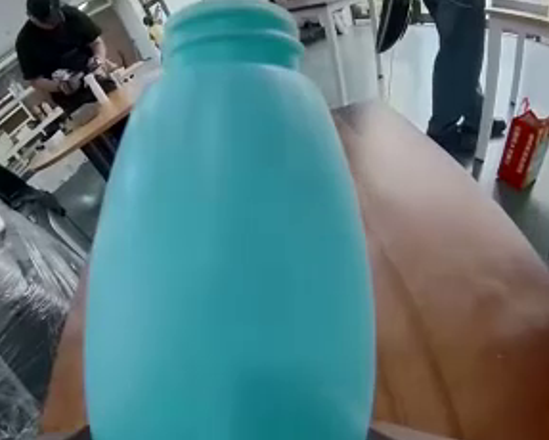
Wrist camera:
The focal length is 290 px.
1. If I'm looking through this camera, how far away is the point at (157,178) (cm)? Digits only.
4.8
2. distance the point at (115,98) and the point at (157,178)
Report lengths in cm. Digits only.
178.3
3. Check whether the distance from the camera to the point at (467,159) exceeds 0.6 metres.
Yes.
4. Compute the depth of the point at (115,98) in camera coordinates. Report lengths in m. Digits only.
1.458
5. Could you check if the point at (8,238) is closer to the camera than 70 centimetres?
Yes.
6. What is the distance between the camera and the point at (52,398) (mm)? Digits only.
246
